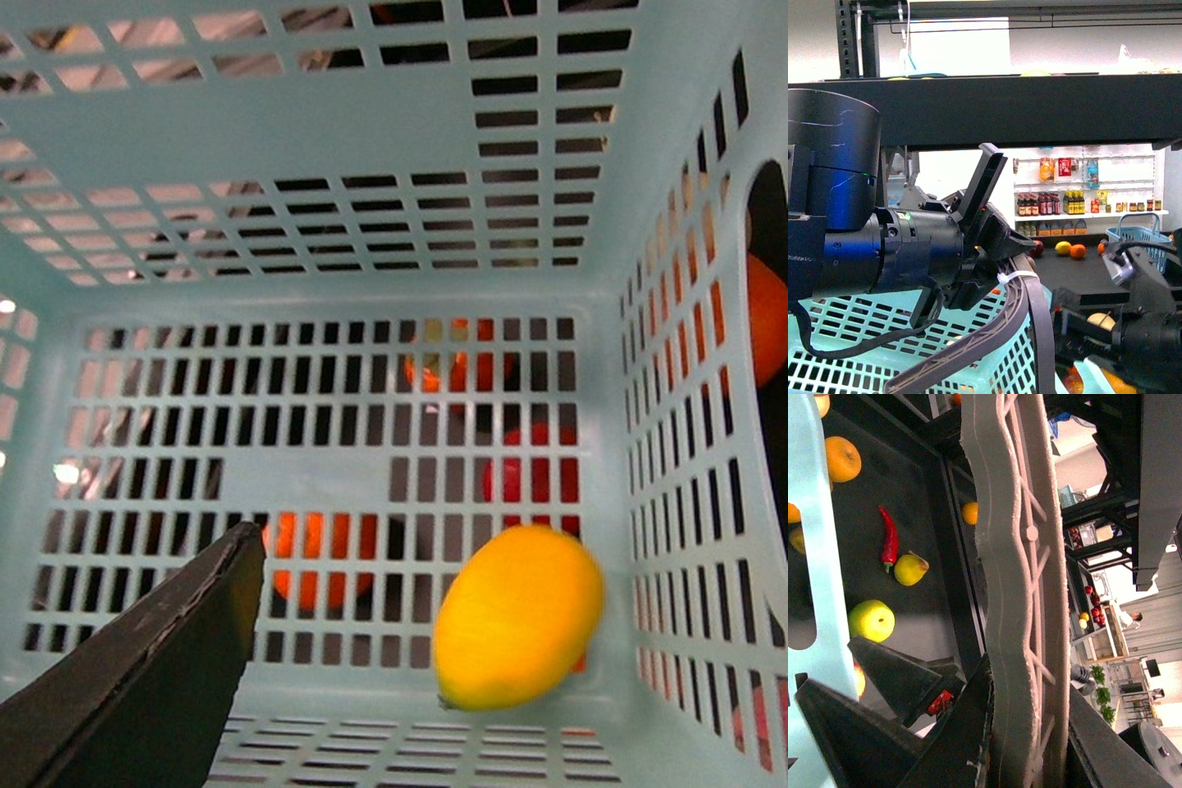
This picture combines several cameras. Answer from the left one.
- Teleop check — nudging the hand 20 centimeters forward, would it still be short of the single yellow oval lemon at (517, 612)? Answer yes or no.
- No
